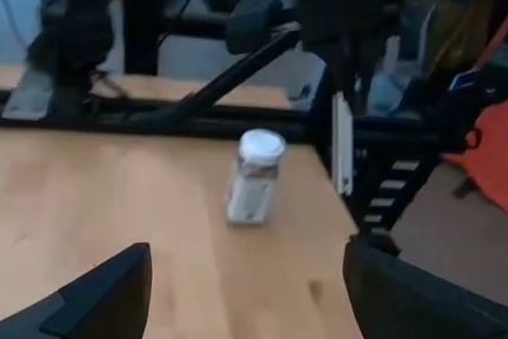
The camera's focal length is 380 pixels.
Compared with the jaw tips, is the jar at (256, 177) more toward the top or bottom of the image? The jar at (256, 177) is closer to the top edge than the jaw tips.
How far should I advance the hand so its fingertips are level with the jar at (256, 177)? Around 11 inches to go.
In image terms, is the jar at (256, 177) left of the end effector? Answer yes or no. no
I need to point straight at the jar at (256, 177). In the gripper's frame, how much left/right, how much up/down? Go 1 inch to the right and 2 inches down.
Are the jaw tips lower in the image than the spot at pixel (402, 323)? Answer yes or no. No.
